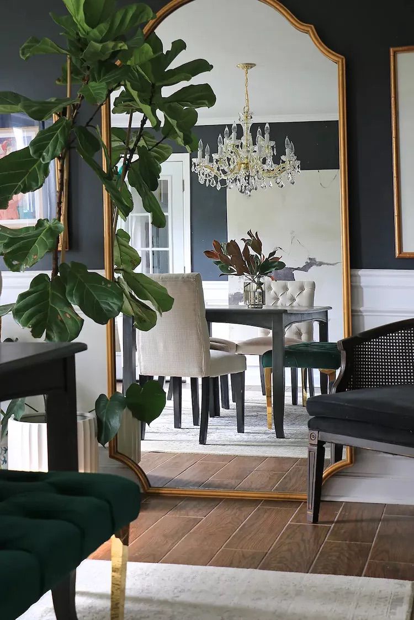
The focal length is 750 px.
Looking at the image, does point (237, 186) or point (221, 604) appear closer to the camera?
point (221, 604)

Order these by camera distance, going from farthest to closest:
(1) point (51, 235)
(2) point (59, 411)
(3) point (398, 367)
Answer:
(3) point (398, 367)
(1) point (51, 235)
(2) point (59, 411)

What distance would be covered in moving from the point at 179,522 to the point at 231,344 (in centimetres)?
84

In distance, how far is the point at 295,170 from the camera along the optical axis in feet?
10.8

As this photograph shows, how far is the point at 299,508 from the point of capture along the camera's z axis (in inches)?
126

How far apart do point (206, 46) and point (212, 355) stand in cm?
138

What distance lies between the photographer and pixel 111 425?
2918 millimetres

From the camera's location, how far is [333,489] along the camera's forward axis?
3.34 meters

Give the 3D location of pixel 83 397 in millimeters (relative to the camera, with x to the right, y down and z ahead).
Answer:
(-587, 413, 3564)

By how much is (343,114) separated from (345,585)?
6.34ft

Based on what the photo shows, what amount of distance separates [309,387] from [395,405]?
0.67m

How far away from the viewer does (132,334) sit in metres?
3.53

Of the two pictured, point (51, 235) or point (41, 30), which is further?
point (41, 30)

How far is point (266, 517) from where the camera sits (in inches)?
121

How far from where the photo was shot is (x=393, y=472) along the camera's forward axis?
3.28 m

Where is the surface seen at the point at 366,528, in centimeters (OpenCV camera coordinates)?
(62, 86, 295)

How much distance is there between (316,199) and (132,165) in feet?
2.77

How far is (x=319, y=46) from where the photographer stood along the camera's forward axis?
3.27 metres

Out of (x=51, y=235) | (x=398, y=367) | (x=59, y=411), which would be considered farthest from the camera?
(x=398, y=367)

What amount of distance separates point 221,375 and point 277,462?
1.53 ft

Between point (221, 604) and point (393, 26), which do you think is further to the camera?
point (393, 26)

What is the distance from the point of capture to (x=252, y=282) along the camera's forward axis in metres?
3.35

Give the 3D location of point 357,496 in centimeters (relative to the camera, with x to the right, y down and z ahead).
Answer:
(66, 82, 331)
